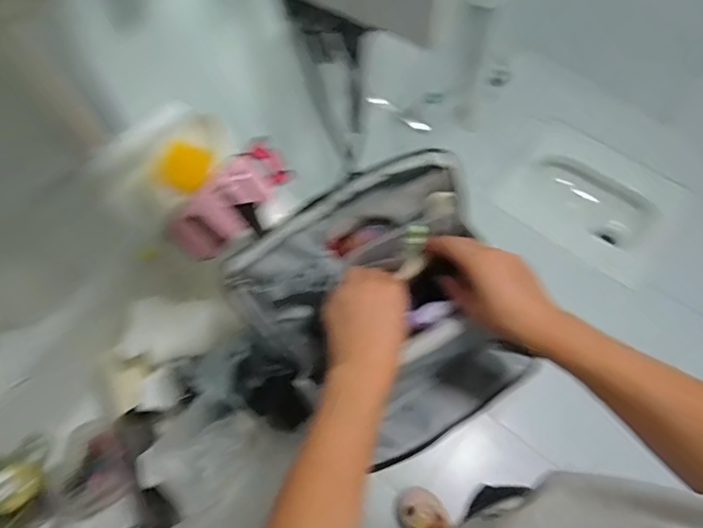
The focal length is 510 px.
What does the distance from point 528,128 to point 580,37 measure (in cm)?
61.6

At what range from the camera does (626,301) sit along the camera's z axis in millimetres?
1666

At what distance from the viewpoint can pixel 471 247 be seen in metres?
0.46

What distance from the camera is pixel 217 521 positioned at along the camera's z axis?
60.8cm

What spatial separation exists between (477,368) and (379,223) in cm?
20.2

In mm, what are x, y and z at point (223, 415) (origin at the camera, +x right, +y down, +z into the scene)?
(-156, 185, 622)

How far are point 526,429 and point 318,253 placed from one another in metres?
1.17

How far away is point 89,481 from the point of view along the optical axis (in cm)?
64.2

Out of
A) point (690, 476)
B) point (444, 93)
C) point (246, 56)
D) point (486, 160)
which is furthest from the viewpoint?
point (486, 160)

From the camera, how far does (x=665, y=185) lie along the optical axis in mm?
1808

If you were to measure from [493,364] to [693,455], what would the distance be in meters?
0.20

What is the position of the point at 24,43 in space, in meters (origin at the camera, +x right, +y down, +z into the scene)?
(-0.288, -0.194, 0.448)

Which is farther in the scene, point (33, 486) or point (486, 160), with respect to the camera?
point (486, 160)

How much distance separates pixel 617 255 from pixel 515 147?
19.90 inches

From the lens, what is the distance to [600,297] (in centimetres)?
172.0

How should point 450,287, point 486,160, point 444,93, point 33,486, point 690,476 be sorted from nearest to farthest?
point 690,476, point 450,287, point 33,486, point 444,93, point 486,160

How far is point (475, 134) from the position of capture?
1.81 meters

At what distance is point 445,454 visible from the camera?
143.9 cm

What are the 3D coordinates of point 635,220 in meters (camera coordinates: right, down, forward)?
(1.023, -0.158, 1.833)

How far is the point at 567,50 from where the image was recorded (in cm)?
218.4

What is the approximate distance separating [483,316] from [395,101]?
1.05 meters

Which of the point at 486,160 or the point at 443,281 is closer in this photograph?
the point at 443,281

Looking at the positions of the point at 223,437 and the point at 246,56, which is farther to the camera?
the point at 246,56
